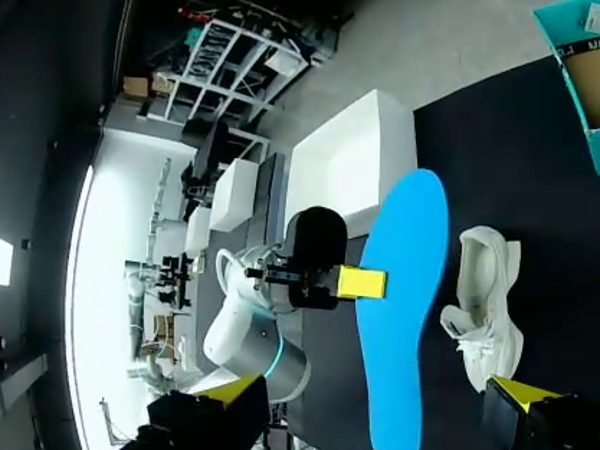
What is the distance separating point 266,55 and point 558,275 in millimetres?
3901

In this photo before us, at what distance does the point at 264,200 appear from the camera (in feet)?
4.873

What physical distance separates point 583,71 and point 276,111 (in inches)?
155.27

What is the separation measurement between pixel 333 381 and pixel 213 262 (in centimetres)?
150.4

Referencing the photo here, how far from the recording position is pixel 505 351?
14.21 inches

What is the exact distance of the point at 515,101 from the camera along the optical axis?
476 mm

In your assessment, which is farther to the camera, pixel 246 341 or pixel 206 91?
pixel 206 91

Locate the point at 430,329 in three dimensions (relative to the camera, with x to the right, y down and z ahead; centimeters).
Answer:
(26.5, 21.5, 55.1)

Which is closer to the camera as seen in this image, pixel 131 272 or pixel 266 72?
pixel 131 272

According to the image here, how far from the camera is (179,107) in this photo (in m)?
4.606

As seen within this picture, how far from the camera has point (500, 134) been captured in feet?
1.641

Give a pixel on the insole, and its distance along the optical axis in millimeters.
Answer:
(406, 312), 206 millimeters

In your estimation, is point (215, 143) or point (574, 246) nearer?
point (574, 246)

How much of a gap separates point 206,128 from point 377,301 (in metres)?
4.663

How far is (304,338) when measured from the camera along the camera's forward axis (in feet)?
3.110

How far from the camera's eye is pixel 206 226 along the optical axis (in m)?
2.412

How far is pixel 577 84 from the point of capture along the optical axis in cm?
34.8

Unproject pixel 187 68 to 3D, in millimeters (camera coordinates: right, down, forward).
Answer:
(-1534, -1996, 3314)
